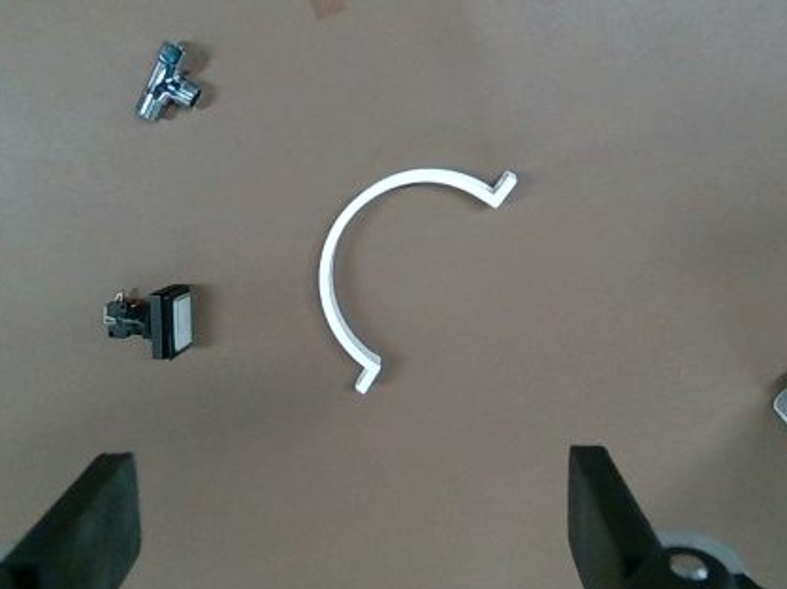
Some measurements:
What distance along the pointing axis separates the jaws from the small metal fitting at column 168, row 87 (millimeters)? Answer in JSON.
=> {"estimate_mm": 379}
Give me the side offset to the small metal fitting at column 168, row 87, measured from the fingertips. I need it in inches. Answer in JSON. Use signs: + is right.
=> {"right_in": -6.4}
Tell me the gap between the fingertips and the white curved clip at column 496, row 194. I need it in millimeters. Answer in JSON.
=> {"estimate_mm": 379}
